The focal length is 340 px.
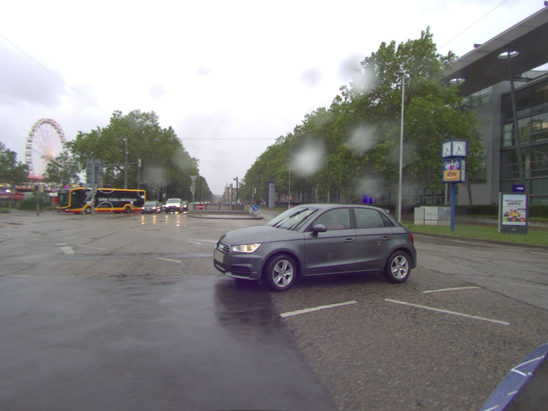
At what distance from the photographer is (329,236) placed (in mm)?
5841

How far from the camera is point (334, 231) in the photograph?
5.85 meters

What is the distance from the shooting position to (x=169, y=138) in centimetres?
5685

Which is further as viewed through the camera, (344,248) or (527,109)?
(527,109)

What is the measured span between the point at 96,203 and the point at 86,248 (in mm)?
36847

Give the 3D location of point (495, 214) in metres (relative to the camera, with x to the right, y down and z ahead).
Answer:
(20.75, 0.85, 33.66)

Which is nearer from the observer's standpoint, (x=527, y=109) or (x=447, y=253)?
(x=447, y=253)

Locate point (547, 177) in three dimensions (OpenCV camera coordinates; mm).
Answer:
(32526, -3196, 43045)

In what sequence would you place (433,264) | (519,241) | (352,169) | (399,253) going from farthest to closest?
(352,169), (519,241), (433,264), (399,253)

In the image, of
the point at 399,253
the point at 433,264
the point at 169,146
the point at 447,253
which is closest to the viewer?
the point at 399,253

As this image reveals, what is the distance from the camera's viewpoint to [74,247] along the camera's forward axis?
932cm

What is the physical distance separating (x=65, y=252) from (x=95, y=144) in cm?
4797

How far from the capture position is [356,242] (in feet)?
19.8

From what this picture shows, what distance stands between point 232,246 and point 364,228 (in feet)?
7.84

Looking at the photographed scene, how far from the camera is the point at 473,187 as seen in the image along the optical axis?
151 feet

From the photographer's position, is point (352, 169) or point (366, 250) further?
point (352, 169)

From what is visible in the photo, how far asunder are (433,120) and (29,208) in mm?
51977

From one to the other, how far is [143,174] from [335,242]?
60.9 meters

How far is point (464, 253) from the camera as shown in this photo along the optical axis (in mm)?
11076

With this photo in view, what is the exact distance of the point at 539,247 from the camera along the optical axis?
50.4 ft

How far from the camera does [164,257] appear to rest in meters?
7.85

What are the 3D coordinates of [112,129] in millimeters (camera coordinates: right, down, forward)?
(-28466, -12801, 57754)

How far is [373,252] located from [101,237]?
943 cm
